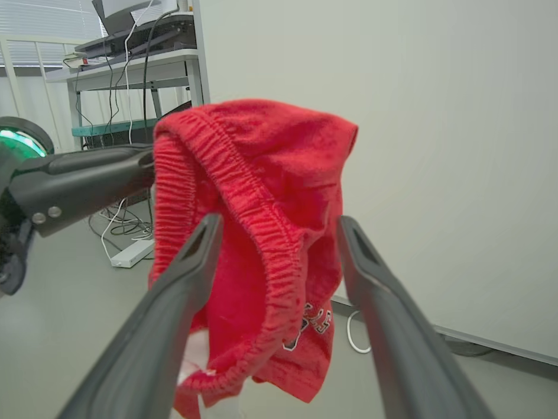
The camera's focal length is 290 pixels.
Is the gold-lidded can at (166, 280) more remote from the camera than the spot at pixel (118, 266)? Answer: Not visible.
Report the depth value at the spot at pixel (276, 267). In cm, please. Answer: 11.5
the depth at the spot at pixel (456, 311)? In cm, please. Answer: 65.6
